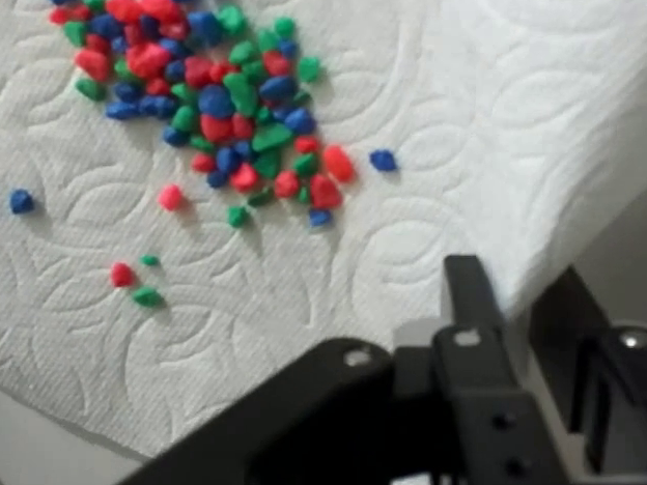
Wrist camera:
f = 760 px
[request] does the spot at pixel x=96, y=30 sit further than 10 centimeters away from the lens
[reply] Yes.
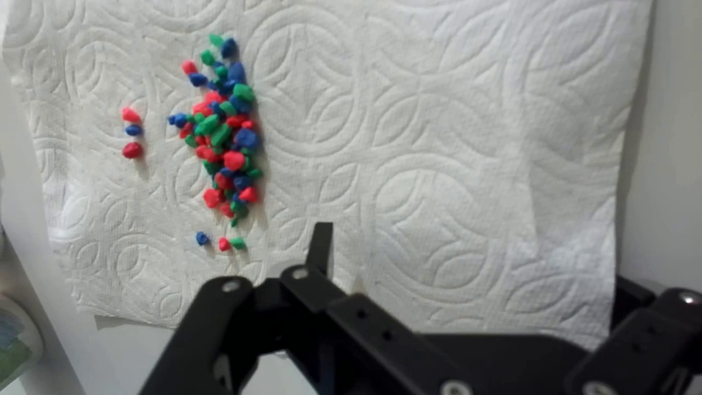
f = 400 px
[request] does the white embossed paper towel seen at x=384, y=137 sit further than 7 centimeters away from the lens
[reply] Yes.
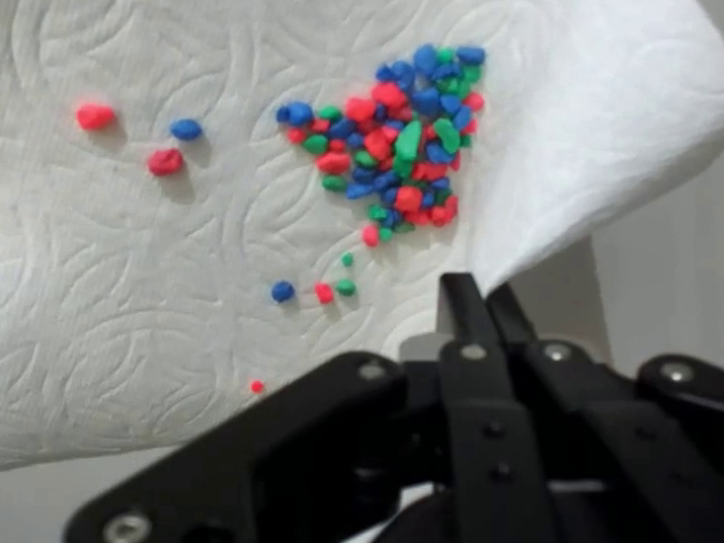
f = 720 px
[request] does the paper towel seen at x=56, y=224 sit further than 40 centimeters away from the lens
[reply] No.
